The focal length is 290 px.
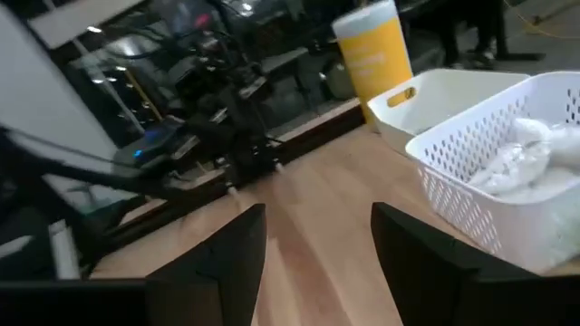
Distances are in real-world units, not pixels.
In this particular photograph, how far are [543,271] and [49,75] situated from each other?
355.9 cm

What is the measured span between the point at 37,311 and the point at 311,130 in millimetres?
649

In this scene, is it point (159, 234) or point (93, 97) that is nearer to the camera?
point (159, 234)

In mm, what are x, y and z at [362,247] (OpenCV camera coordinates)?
(76, 97, 337)

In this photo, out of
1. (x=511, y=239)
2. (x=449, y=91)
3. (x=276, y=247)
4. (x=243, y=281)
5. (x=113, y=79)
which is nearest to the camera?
(x=243, y=281)

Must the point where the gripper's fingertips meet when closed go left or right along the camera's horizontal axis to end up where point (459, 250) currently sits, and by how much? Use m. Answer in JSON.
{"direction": "right", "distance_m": 0.028}

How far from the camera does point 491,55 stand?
8.897 ft

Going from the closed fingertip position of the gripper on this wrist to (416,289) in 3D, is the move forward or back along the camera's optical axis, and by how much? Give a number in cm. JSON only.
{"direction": "back", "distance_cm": 3.4}

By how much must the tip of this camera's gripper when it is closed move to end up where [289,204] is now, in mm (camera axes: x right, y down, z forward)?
(-22, 49, 376)

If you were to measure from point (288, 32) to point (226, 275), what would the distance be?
9.779 feet

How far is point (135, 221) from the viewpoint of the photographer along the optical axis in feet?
2.134

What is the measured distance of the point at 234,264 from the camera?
0.066 meters

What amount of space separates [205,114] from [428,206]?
319 mm

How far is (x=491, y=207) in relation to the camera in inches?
8.46

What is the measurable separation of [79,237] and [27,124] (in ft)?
9.358

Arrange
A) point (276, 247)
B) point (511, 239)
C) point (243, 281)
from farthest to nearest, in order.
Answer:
point (276, 247) → point (511, 239) → point (243, 281)

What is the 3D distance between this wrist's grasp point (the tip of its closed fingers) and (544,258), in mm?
219

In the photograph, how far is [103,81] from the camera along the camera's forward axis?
9.267 feet

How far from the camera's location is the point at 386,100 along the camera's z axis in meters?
0.506

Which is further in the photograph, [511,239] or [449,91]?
[449,91]

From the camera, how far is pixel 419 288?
0.074m

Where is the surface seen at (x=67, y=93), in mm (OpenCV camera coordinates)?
(-2151, -654, 2737)

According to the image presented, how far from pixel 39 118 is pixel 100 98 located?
1.688 ft

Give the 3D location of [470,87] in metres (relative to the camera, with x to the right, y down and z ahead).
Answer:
(0.261, -0.114, 0.437)

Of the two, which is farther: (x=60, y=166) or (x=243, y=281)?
(x=60, y=166)

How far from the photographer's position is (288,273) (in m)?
0.350

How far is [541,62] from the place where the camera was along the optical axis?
2.275 metres
